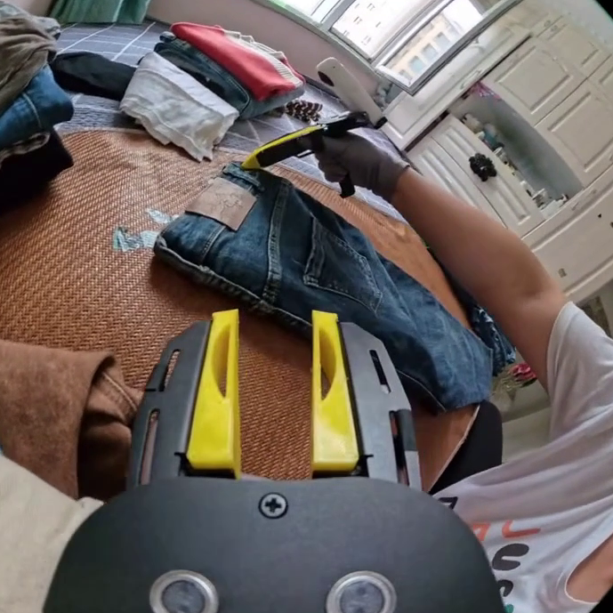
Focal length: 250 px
* **the brown woven mat @ (x=60, y=279) depth (centimeters):** 20
* **the blue jeans @ (x=327, y=270) depth (centimeters):** 45
* **the spot at (x=167, y=116) depth (centimeters):** 41
* **the spot at (x=479, y=425) depth (centimeters):** 76
* **the spot at (x=455, y=191) depth (centimeters):** 205
